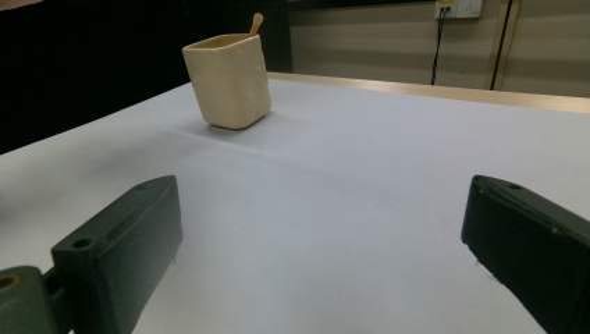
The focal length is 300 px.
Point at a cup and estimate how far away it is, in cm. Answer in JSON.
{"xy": [224, 59], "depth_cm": 35.7}
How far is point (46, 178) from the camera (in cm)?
37.6
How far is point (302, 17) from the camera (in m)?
1.648
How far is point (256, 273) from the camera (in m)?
0.210
